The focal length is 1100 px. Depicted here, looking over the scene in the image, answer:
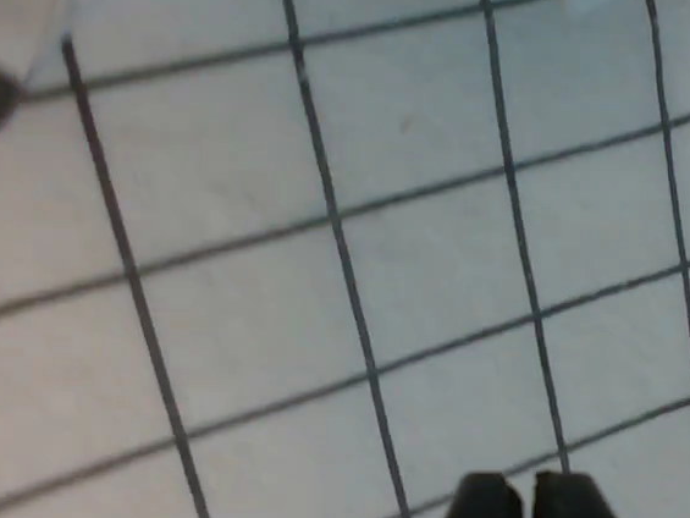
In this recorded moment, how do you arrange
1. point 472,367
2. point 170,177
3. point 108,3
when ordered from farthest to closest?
point 472,367 > point 170,177 > point 108,3

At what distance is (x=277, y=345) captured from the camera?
0.858 ft

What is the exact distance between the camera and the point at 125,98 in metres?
0.242

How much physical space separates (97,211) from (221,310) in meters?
0.035

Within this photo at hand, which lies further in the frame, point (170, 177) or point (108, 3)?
point (170, 177)

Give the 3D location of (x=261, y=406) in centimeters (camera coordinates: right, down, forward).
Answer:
(-1.9, 3.4, 26.3)

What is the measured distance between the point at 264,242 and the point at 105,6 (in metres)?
0.062

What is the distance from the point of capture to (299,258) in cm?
26.0

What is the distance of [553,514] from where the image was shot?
0.101 meters

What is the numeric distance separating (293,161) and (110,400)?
0.217ft

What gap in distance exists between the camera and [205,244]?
0.252m

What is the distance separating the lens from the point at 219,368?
0.848 feet

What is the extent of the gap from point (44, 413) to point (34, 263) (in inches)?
1.29

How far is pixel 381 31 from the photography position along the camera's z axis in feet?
0.845

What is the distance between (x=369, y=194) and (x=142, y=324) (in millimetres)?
59

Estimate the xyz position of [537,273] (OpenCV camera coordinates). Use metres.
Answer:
(0.049, 0.004, 0.279)

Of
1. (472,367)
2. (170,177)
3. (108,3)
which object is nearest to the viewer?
(108,3)

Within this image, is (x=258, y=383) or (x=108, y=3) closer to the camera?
(x=108, y=3)

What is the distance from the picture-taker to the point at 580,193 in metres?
0.279

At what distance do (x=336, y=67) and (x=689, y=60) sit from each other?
0.320ft

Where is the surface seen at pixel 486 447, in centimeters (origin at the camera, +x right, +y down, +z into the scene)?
(3.6, 4.9, 28.2)

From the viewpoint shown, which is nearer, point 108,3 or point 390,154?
point 108,3

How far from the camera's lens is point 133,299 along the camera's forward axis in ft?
0.821
